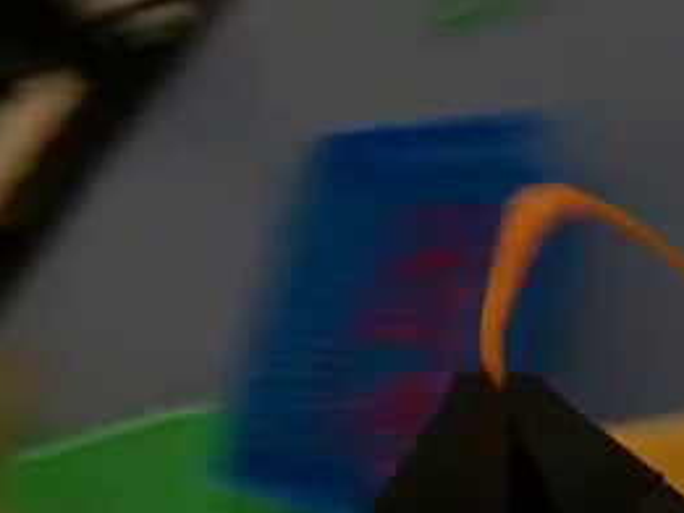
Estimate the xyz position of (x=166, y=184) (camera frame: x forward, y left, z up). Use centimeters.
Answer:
(54.4, 10.8, 4.5)

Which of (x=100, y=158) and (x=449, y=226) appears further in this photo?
(x=100, y=158)

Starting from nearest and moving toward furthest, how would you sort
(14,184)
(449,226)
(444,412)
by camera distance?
1. (444,412)
2. (449,226)
3. (14,184)

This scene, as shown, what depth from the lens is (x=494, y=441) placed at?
8.3 centimetres

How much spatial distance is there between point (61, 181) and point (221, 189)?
0.556ft

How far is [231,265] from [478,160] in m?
0.183

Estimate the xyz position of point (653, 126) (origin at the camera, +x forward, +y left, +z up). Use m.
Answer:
(0.326, -0.123, 0.051)

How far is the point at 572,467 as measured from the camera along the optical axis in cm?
7.6

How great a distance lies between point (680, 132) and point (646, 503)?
280mm

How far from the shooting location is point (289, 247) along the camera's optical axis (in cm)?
35.5

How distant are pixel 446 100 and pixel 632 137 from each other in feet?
0.340

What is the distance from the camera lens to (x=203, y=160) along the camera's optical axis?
52.4cm

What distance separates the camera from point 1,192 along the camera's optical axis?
66.6cm

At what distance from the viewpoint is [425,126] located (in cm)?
32.8

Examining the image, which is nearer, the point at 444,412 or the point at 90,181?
the point at 444,412

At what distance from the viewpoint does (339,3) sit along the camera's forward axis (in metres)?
0.488

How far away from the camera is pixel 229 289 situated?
46.5cm

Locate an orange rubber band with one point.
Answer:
(630, 320)
